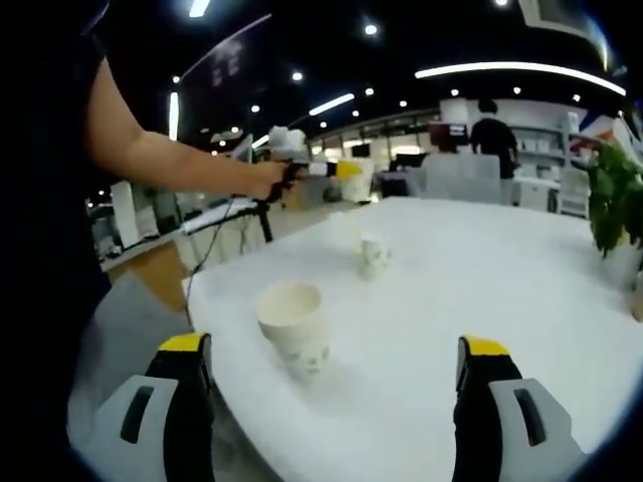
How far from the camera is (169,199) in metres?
4.81

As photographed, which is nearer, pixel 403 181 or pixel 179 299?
pixel 179 299

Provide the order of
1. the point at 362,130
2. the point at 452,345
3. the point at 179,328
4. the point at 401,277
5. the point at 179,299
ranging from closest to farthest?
the point at 452,345 < the point at 179,328 < the point at 401,277 < the point at 179,299 < the point at 362,130

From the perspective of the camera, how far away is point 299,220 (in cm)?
457.2

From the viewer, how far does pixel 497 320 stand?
0.23 meters

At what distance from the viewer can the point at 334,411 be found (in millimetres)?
172

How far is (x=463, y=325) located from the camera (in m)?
0.25

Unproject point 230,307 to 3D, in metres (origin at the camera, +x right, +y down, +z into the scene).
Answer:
(-0.208, 0.131, 0.386)

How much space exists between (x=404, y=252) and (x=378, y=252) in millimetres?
150

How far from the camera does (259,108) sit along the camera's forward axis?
12.869 feet

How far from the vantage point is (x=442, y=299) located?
0.31m

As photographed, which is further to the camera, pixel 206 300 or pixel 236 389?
pixel 206 300

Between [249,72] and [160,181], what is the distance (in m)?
0.53

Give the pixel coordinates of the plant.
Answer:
(613, 196)

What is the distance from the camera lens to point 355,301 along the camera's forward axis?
35.8 centimetres

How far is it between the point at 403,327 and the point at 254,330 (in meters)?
0.23

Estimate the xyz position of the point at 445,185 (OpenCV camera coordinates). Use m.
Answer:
(0.635, -0.328, 1.042)

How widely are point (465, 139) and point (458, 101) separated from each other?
245.0 cm
